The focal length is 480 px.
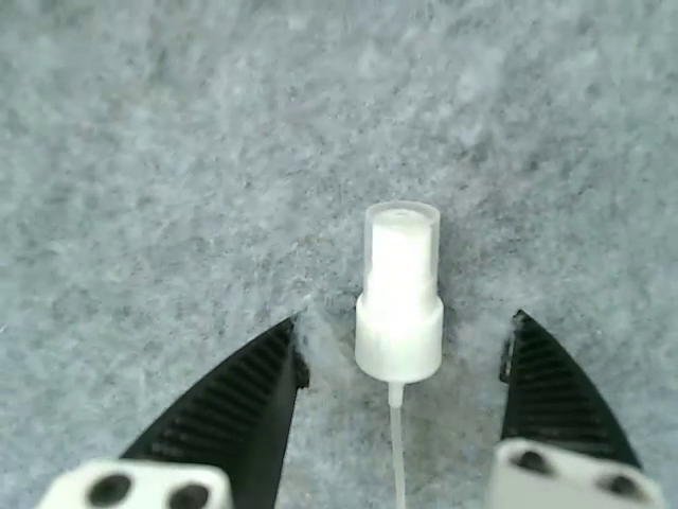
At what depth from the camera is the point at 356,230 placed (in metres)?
0.12

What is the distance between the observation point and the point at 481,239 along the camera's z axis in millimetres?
126

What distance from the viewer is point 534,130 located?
11.4 centimetres

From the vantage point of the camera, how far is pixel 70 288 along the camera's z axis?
13.4 centimetres

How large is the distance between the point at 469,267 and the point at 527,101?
44 millimetres

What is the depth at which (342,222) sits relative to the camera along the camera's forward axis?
4.89 inches

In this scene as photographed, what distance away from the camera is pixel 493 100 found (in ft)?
0.36

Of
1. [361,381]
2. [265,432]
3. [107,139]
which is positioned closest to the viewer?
[265,432]

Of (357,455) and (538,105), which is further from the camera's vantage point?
(357,455)

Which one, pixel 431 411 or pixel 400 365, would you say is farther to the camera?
pixel 431 411

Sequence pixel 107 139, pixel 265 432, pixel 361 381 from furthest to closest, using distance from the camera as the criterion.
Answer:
1. pixel 361 381
2. pixel 107 139
3. pixel 265 432

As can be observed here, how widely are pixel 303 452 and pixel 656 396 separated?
114mm

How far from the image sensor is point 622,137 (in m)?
0.11

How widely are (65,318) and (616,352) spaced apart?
16.1 centimetres

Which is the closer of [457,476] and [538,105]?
[538,105]

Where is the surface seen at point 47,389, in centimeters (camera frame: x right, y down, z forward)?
(-9.1, 4.3, 15.0)

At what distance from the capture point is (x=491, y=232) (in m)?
0.12

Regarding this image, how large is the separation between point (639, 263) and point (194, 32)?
0.13 metres

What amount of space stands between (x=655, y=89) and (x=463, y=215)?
0.05 metres

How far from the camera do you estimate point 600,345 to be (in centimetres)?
14.2

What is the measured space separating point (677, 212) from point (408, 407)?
9.3 cm

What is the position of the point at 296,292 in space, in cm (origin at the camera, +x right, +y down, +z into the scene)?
(-1.2, 1.1, 13.4)

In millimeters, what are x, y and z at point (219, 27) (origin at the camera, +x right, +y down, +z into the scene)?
(-26, -49, 104)
